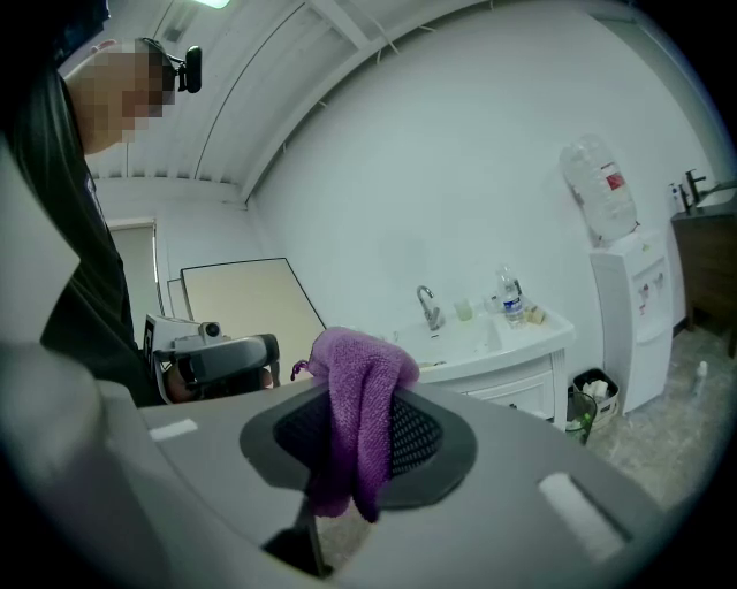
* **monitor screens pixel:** Can't see any monitor screens
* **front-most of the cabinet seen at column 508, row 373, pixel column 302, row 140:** The cabinet seen at column 508, row 373
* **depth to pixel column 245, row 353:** 13 centimetres
